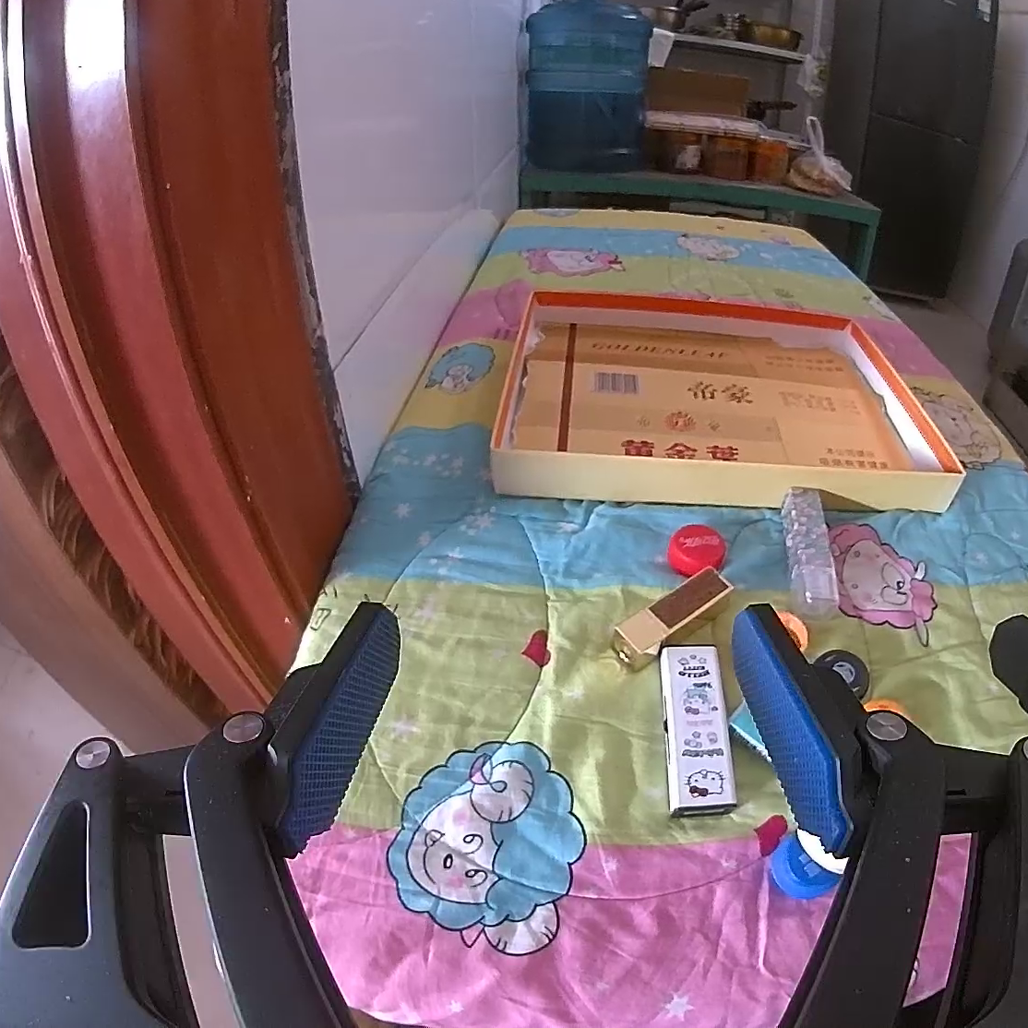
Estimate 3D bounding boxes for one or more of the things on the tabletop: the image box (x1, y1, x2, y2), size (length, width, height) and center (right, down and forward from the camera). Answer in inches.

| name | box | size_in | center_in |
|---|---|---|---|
| clear plastic tube | [782, 488, 838, 618] | [3.1, 0.9, 0.7] | [6.1, 0.9, 10.9] |

